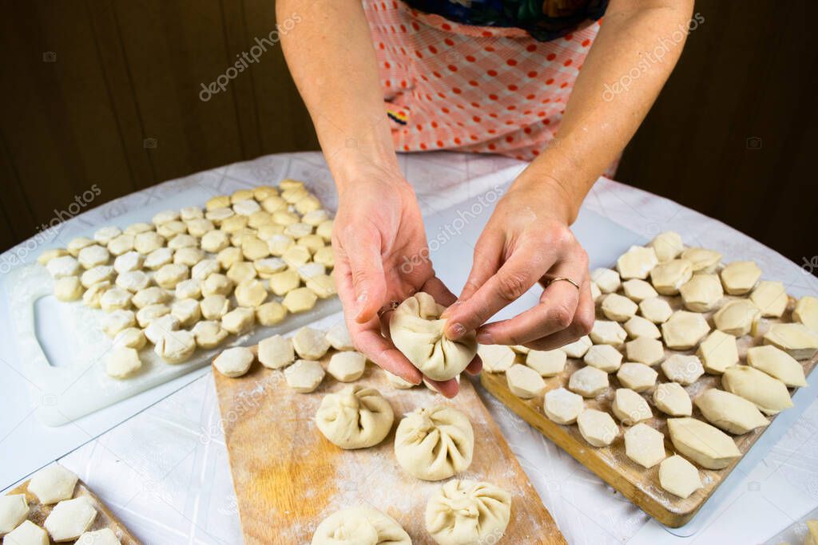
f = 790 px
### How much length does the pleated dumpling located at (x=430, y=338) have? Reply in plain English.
It measures roughly 70 millimetres.

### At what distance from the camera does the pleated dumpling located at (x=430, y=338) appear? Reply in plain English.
The depth is 607 millimetres.

